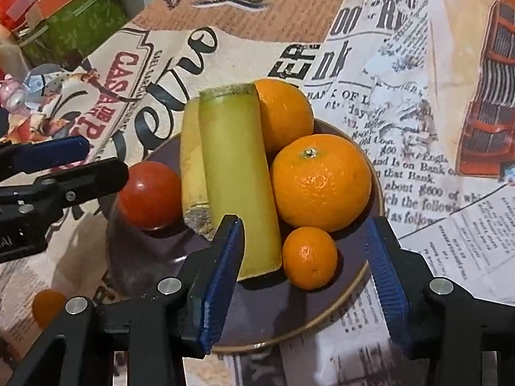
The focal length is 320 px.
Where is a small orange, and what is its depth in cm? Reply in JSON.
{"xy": [310, 252], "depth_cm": 16.2}
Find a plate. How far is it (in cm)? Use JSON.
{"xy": [269, 311], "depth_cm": 16.6}
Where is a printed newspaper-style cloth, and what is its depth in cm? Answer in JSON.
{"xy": [441, 59], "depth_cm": 27.9}
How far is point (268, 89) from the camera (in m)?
0.21
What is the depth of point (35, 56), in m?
1.13
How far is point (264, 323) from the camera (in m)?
0.16
